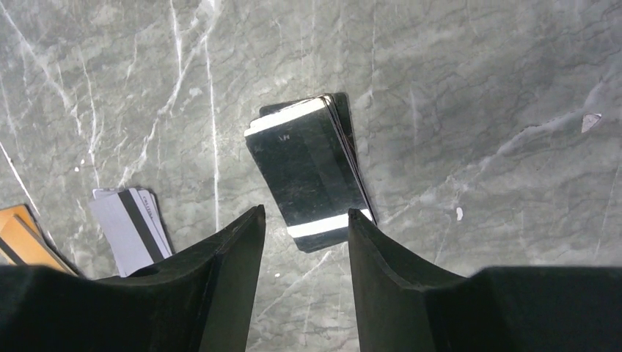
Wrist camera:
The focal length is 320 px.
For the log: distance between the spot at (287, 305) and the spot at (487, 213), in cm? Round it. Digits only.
15

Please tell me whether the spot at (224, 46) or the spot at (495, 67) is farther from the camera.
spot at (224, 46)

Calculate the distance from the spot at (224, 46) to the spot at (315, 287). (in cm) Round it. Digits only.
17

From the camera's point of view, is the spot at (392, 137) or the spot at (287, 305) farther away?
spot at (287, 305)

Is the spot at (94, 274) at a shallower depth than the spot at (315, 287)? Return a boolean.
false

